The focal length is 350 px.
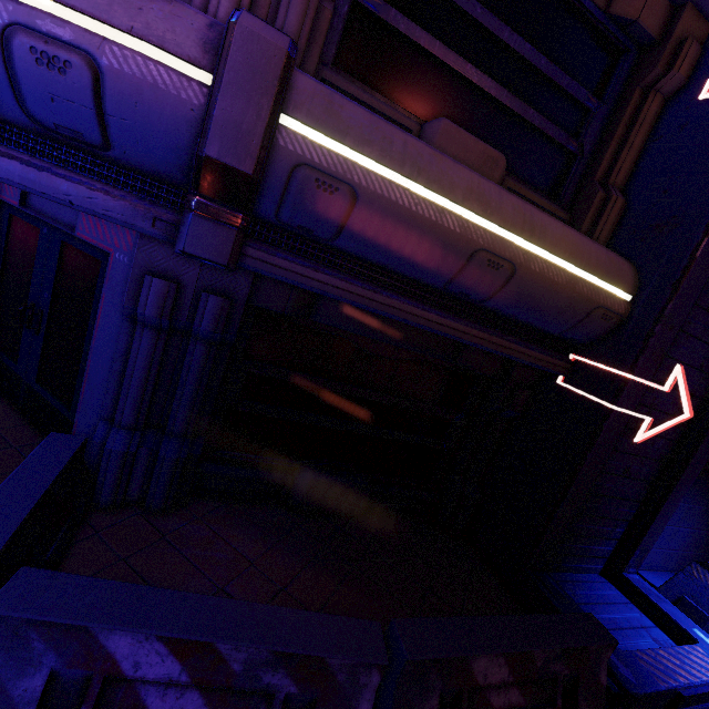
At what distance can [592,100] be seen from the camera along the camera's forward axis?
471 cm

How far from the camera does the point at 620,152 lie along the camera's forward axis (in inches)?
185

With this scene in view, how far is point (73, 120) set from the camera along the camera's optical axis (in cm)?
259

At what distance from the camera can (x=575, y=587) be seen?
5.22m

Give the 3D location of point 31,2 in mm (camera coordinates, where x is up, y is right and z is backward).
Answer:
(2318, -2128, -2336)

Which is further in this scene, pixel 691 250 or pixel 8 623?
pixel 691 250

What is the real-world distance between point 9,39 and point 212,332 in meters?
2.43

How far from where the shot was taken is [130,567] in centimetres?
338

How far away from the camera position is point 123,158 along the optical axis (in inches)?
110

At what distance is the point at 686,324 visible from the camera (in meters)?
4.58

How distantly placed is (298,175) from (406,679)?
3968 millimetres

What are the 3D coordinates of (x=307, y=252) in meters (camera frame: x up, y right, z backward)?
(1.02, -0.47, -3.54)

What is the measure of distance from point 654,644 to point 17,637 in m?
6.79

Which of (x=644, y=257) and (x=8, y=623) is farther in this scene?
(x=644, y=257)

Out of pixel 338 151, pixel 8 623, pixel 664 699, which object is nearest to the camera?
pixel 8 623

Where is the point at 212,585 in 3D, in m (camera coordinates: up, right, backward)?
(-2.28, -1.41, -3.50)

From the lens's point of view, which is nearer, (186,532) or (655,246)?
(186,532)

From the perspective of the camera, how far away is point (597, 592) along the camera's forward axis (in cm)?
531

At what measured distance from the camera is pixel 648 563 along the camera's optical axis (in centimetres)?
660

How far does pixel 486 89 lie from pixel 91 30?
399 centimetres

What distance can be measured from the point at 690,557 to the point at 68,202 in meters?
11.2

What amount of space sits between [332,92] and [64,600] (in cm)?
408

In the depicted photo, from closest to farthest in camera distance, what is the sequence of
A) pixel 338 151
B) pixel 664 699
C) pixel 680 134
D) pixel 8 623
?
pixel 8 623, pixel 338 151, pixel 664 699, pixel 680 134
